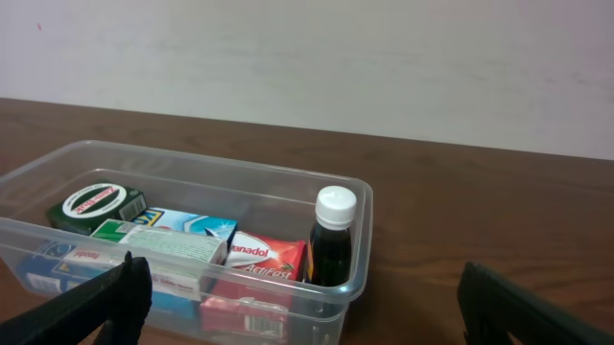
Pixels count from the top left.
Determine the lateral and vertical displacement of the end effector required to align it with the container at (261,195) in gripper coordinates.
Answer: 46 mm left / 86 mm down
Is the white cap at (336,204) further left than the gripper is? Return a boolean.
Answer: False
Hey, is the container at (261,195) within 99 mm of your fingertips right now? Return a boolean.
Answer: False
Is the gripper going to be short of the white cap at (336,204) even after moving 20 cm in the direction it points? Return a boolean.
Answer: False
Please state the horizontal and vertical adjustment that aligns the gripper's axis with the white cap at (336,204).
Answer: 22 mm right / 44 mm down
